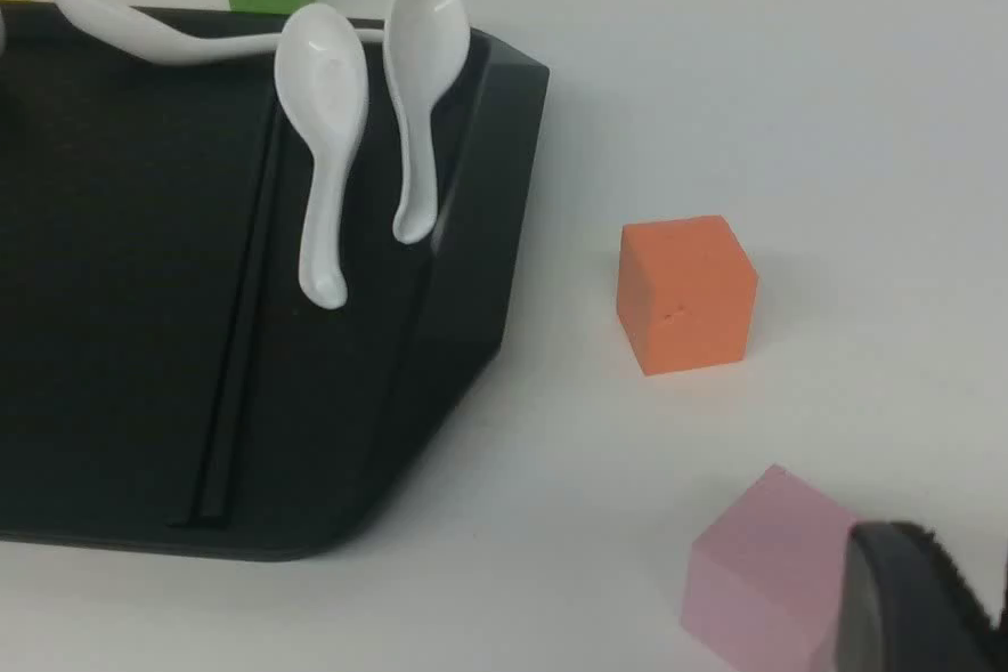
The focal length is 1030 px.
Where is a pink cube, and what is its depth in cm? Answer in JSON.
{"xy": [766, 583], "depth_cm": 24.0}
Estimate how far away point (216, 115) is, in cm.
43.4
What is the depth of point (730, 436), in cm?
32.1
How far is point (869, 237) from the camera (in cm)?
39.7
